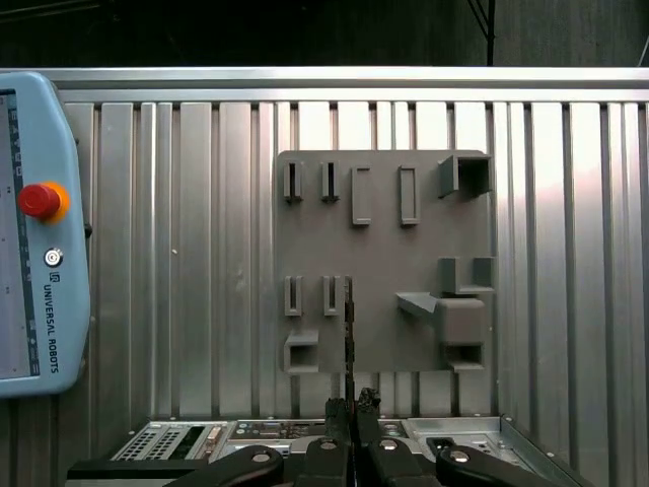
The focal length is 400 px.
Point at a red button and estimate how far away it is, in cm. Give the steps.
Location: (39, 201)
Opposite edges: (39, 184), (39, 218)
Apparent span = 218 - 184 = 34 px
Physical span ≈ 2.9 cm
Distance from the camera = focal length · physical span / apparent span = 400 · 2.9 / 34 = 34.1 cm
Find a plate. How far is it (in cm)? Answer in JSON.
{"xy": [385, 254], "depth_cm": 39.3}
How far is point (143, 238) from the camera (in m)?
0.40
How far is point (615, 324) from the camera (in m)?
0.40
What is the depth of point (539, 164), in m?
0.40
